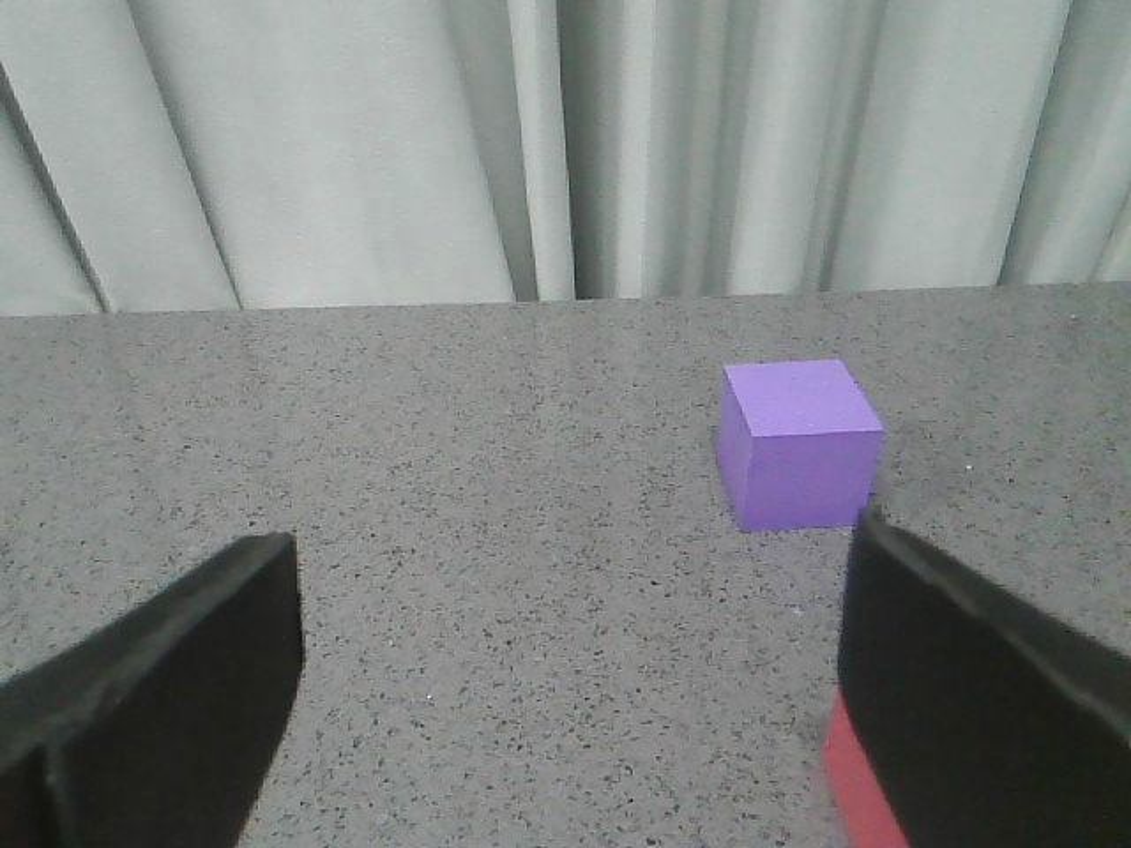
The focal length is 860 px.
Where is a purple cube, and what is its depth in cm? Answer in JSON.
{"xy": [799, 442], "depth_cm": 39.4}
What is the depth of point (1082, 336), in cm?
56.7
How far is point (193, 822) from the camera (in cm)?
7.9
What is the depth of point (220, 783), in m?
0.084
